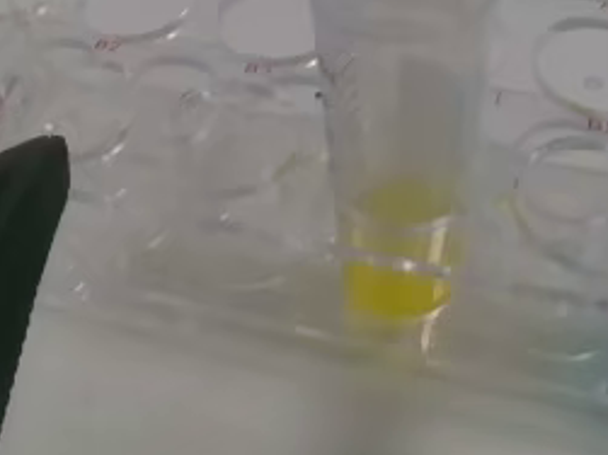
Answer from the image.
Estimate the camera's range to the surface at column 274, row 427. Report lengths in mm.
Looks like 204 mm.

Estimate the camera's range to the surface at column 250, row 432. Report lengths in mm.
Looks like 204 mm.

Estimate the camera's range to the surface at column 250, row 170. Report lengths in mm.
Looks like 244 mm.

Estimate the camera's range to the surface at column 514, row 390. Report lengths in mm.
Looks like 206 mm.

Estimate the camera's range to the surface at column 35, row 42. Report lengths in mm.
Looks like 290 mm.

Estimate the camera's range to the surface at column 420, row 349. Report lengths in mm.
Looks like 213 mm.

